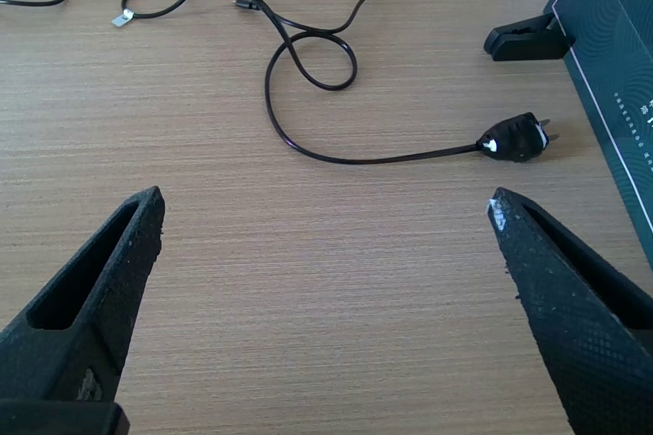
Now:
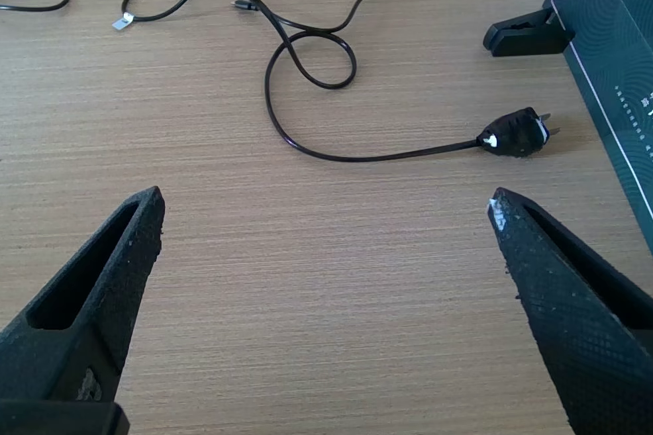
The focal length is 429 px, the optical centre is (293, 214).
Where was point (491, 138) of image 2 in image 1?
[490, 143]
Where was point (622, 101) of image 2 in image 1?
[622, 108]
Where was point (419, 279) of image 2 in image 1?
[417, 282]
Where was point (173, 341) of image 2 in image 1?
[169, 342]
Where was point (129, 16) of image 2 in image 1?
[129, 13]
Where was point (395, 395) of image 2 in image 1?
[391, 399]
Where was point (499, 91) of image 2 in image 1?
[499, 96]
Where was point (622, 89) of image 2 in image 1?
[622, 96]
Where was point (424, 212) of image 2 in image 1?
[422, 216]
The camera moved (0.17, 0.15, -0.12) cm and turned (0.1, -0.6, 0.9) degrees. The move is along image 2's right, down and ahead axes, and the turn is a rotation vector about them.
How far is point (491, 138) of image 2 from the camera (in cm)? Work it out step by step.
In image 1: (490, 143)
Lens distortion: small
Corrected for the turn = (490, 143) rotated by (-0.1, 0.6, -0.9) degrees = (494, 140)
Parallax in x = 494 − 491 = 3 px, too small to triangulate
Estimated depth ≈ 28.3 cm
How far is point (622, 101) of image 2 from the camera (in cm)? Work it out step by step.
In image 1: (622, 108)
Lens distortion: small
Corrected for the turn = (622, 108) rotated by (-0.1, 0.6, -0.9) degrees = (627, 103)
Parallax in x = 627 − 622 = 5 px, too small to triangulate
Estimated depth ≈ 27.9 cm
